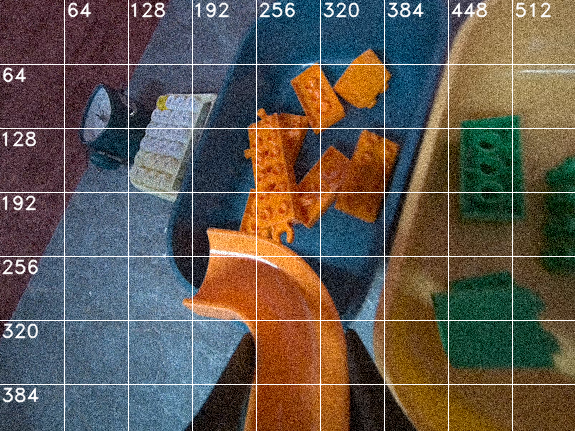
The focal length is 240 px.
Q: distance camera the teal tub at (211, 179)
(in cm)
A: 22.8 cm.
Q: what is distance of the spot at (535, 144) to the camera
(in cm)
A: 16.2 cm.
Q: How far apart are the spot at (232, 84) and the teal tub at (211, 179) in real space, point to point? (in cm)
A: 8.3 cm.
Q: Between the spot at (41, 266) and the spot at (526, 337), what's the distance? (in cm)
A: 58.2 cm.
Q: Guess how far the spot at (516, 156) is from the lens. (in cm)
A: 15.1 cm.
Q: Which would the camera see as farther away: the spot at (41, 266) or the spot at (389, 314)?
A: The spot at (41, 266).
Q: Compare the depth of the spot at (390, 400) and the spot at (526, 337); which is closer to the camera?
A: The spot at (390, 400).
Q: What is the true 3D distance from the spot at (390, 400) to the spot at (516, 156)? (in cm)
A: 16.9 cm.
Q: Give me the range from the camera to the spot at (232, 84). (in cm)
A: 22.0 cm.
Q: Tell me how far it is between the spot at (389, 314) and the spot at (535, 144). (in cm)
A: 15.5 cm.
